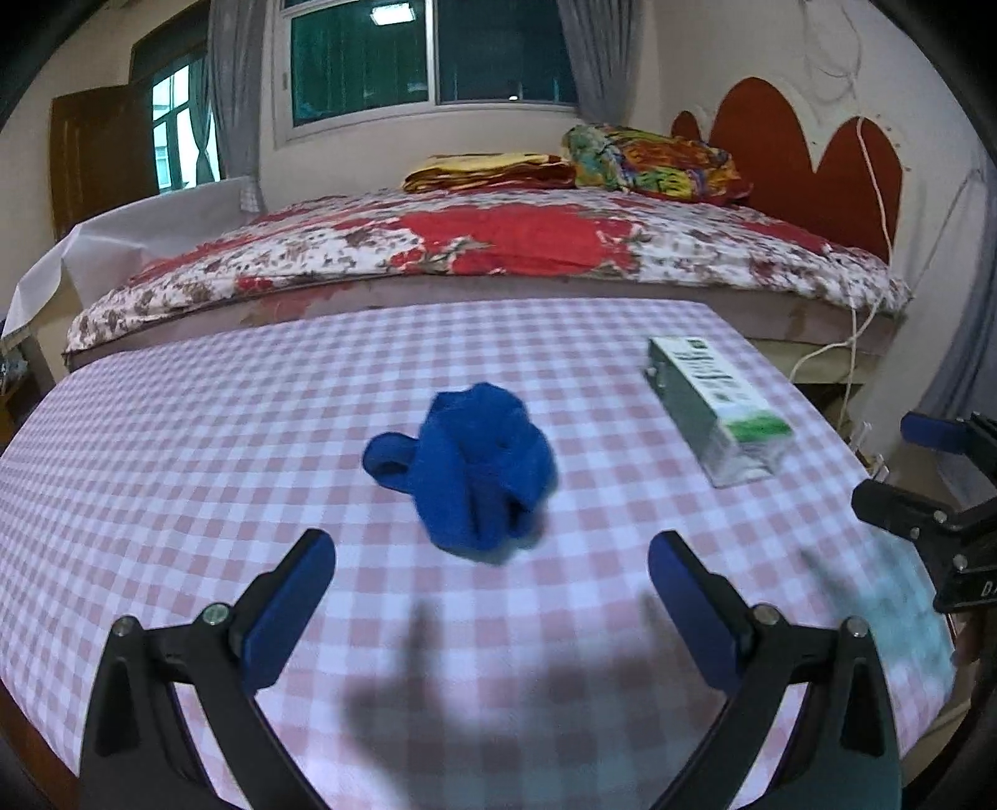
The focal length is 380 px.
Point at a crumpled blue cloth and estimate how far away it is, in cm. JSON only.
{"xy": [476, 468], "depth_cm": 16.9}
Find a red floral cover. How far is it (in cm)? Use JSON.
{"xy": [485, 243], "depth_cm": 44.5}
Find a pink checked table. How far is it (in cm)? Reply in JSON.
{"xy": [186, 449], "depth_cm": 25.1}
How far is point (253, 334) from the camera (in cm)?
41.5
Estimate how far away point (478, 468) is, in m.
0.169
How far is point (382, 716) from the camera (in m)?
0.119
